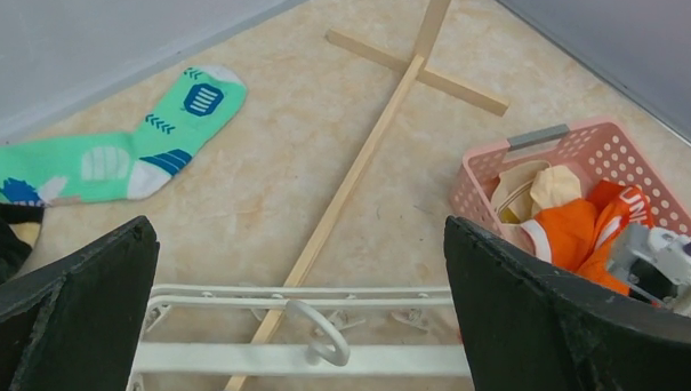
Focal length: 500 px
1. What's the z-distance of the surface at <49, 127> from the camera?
About 23.3 in.
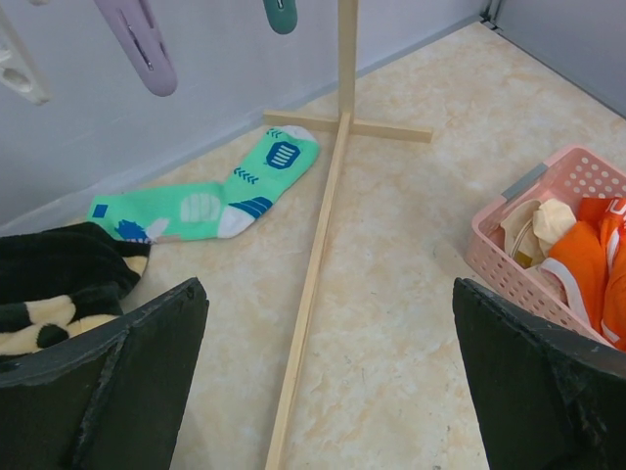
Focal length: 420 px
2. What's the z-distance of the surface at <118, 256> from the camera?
About 21.8 in.
